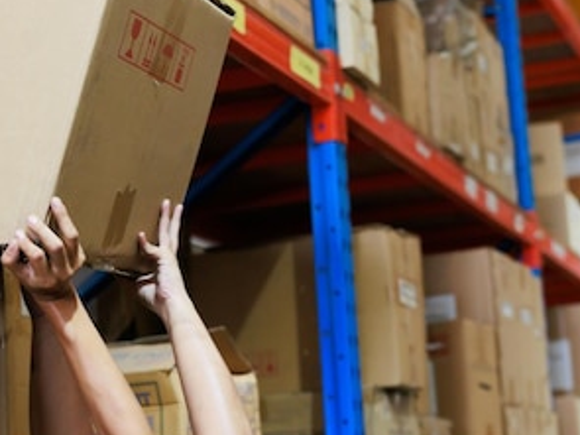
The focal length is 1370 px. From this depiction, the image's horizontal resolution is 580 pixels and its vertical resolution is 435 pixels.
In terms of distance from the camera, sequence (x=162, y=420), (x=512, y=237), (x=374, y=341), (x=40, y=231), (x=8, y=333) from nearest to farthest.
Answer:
(x=40, y=231), (x=8, y=333), (x=162, y=420), (x=374, y=341), (x=512, y=237)

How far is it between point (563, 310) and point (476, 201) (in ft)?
4.99

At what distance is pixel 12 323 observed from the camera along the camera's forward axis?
230 centimetres

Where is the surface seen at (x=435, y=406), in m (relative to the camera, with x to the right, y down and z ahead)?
(0.47, 0.61, 4.45)

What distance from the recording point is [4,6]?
201cm

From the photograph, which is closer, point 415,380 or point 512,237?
point 415,380

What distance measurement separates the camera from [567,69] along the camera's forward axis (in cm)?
747

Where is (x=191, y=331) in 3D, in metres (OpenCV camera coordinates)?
(-0.16, 0.19, 2.29)

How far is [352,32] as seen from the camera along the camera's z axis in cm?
373

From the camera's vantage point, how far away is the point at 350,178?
191 inches

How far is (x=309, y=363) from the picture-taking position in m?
3.76

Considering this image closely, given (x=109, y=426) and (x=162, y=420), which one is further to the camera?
(x=162, y=420)

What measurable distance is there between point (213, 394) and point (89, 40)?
614mm

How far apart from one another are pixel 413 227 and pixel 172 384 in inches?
112

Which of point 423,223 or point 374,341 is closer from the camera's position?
point 374,341

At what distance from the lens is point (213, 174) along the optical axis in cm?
400

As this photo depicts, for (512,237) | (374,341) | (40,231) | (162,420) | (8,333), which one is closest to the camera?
(40,231)

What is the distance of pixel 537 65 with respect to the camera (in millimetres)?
7544

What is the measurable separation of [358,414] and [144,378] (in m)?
0.77

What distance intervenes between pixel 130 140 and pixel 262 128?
1.64m

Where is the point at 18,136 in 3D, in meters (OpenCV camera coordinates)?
(-0.39, -0.12, 1.97)

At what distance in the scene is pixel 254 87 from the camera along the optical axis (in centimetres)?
377

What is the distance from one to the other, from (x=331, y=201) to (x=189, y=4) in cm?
143
